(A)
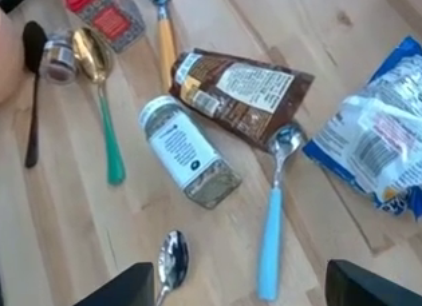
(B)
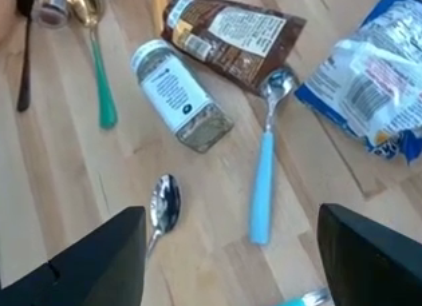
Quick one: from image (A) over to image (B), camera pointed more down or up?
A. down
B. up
A. down
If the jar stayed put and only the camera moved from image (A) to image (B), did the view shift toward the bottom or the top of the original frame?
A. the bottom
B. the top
A. the bottom
